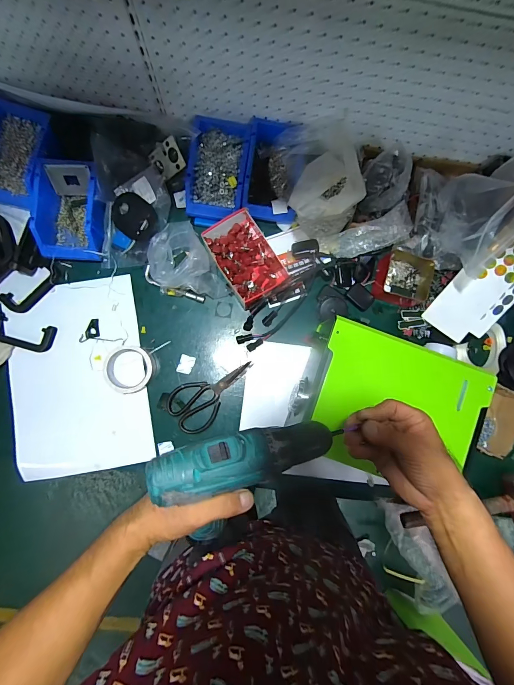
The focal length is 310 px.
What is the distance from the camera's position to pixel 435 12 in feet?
1.336

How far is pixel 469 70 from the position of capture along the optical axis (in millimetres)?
478

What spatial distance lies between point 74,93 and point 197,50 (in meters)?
0.304

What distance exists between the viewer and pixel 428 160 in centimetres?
67.6

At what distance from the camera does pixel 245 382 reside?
2.162 ft

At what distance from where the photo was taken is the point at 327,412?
521 mm

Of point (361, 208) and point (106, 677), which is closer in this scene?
point (106, 677)

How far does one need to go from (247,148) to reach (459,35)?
1.175 feet

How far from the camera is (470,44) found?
0.442 m

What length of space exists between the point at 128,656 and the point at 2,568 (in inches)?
56.93

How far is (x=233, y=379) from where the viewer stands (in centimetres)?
65.4

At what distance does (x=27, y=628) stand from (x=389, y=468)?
377mm

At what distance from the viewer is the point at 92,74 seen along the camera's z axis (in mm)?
582

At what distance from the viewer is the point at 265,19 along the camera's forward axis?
44.8 cm

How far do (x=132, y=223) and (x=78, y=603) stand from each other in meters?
0.627

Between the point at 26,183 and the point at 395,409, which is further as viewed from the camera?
the point at 26,183

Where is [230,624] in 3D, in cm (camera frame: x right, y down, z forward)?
(-2.1, 22.7, 24.9)

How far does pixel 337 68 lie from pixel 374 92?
81 millimetres

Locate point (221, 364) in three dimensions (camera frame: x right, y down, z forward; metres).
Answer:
(-0.076, 0.047, 0.657)

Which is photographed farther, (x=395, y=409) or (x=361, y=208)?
(x=361, y=208)

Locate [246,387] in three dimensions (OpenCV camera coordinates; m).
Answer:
(-0.022, 0.096, 0.658)

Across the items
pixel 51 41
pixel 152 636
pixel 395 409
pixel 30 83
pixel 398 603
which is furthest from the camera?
pixel 398 603

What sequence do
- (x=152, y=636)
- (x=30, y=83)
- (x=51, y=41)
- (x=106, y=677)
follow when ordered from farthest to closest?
(x=30, y=83), (x=51, y=41), (x=152, y=636), (x=106, y=677)
